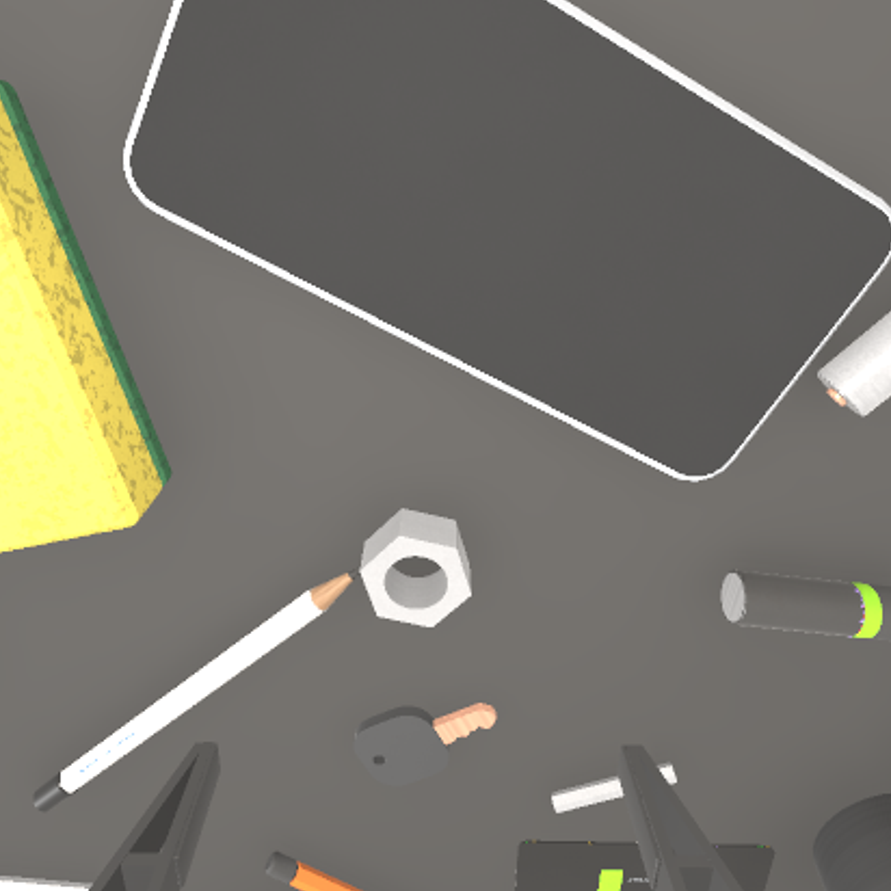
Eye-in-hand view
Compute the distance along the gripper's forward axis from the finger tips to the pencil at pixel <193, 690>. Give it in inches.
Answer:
about 2.8 in
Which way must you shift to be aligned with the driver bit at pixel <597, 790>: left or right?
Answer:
right
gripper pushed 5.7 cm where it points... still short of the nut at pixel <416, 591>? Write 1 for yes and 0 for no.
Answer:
1
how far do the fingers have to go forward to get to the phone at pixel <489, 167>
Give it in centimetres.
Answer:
about 6.8 cm
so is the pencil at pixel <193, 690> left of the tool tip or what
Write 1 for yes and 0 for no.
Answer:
1
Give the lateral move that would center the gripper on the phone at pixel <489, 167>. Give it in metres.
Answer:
right 0.015 m
